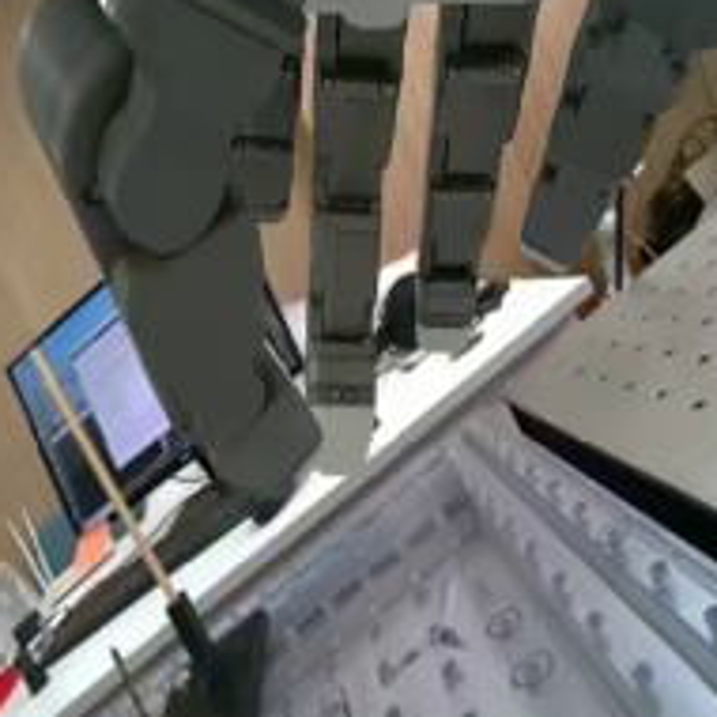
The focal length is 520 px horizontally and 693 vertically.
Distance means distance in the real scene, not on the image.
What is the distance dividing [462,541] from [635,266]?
307.1cm

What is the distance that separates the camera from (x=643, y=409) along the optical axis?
0.255 m

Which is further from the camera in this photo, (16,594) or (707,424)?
(16,594)

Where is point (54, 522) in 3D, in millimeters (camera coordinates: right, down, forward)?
(-1443, 588, 2387)

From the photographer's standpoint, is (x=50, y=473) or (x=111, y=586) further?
(x=50, y=473)

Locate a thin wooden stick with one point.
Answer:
[103, 469]

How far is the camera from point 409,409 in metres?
0.720

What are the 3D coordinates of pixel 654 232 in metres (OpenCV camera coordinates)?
(1.602, -0.515, 2.839)

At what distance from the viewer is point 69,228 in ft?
8.687

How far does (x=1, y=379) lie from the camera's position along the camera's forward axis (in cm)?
266.2

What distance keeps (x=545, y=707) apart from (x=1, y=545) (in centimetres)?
331.0

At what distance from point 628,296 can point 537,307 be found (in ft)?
1.136

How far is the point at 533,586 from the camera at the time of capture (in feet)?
0.670

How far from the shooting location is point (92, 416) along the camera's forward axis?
102.3 cm

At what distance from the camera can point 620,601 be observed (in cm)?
17.5

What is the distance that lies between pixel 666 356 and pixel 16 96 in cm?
313.4

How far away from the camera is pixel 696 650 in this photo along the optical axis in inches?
5.76

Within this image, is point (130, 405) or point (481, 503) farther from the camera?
point (130, 405)
